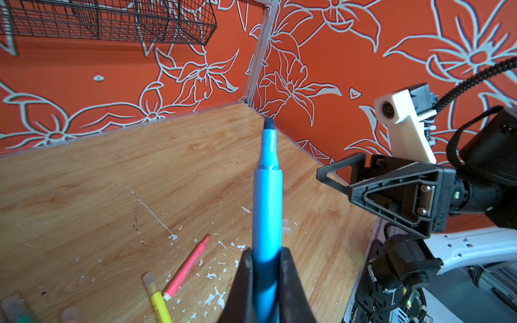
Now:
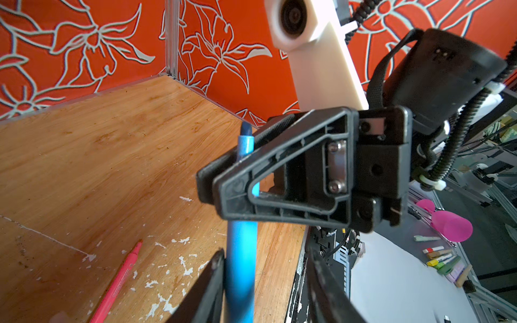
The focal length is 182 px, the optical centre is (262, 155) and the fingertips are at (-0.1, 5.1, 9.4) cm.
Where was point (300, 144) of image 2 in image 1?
[398, 180]
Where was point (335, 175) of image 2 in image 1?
[422, 204]
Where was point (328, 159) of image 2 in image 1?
[420, 194]
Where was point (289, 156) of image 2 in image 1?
[390, 185]
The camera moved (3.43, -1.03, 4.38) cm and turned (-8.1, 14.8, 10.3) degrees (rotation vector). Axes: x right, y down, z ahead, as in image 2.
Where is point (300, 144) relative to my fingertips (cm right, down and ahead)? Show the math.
Same point in image 1: (398, 180)
Lens distortion: small
Corrected for the turn = (398, 180) rotated by (8.1, -14.8, -10.3) degrees = (335, 135)
Shift in x = 335 − 300 = 35 px
Pixels from centre = 335 − 262 = 73 px
Depth = (focal length × move right − pixels from centre × move ahead) / shift = (182 × 3.43 − 73 × 4.38) / 35 = (624.26 − 319.74) / 35 = 304.52 / 35 = 8.7 cm
Right of the camera = (x − centre x) × depth / focal length = (300 − 262) × 8.7 / 182 = 1.8 cm
Down from the camera = (y − centre y) × depth / focal length = (144 − 155) × 8.7 / 182 = -0.5 cm
Offset = (right, down, depth) − fingertips = (1.8, -0.5, 8.7) − (-0.1, 5.1, 9.4) = (1.9, -5.6, -0.7) cm
Between the fingers? no
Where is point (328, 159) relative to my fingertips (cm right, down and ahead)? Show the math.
Same point in image 1: (420, 194)
Lens distortion: small
Corrected for the turn = (420, 194) rotated by (8.1, -14.8, -10.3) degrees = (352, 144)
Shift in x = 352 − 328 = 24 px
Pixels from centre = 352 − 262 = 90 px
Depth = (focal length × move right − pixels from centre × move ahead) / shift = (182 × 3.43 − 90 × 4.38) / 24 = (624.26 − 394.2) / 24 = 230.06 / 24 = 9.6 cm
Right of the camera = (x − centre x) × depth / focal length = (328 − 262) × 9.6 / 182 = 3.5 cm
Down from the camera = (y − centre y) × depth / focal length = (159 − 155) × 9.6 / 182 = 0.2 cm
Offset = (right, down, depth) − fingertips = (3.5, 0.2, 9.6) − (-0.1, 5.1, 9.4) = (3.6, -4.9, 0.2) cm
Between the fingers? no
